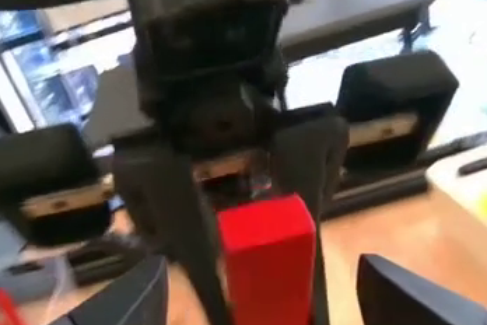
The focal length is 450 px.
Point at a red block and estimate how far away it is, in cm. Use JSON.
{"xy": [266, 227], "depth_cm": 12.0}
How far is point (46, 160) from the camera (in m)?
0.162
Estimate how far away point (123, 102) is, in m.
1.097
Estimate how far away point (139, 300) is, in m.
0.081
